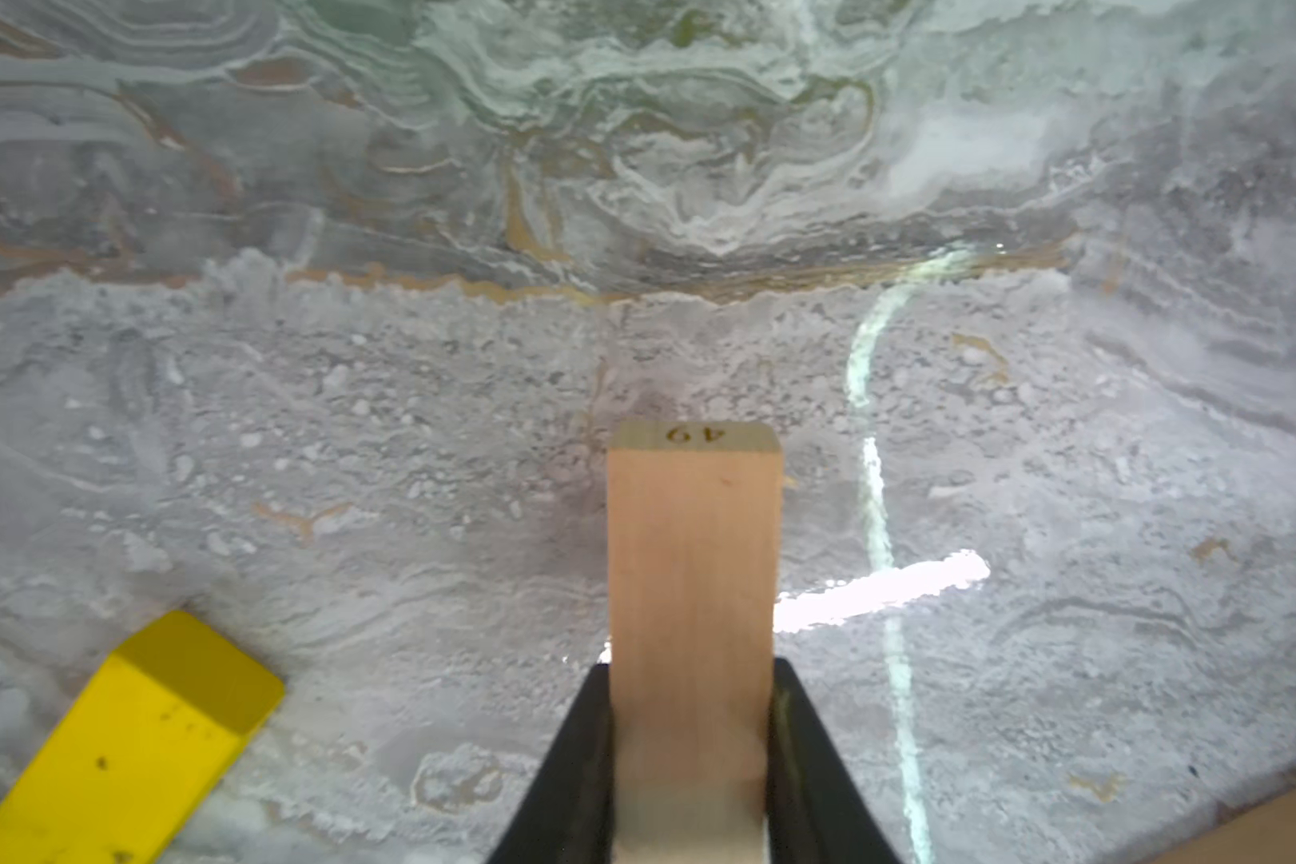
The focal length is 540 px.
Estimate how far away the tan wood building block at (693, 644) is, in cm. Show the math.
Physical span ≈ 2.4 cm
Opposite edges: (611, 644), (772, 644)
Span in pixels = 772 - 611 = 161 px
Depth = focal length * physical span / span in pixels = 540 * 2.4 / 161 = 8.0 cm
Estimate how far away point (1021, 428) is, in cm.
12.0
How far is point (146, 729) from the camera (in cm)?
10.6
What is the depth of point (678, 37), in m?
0.105
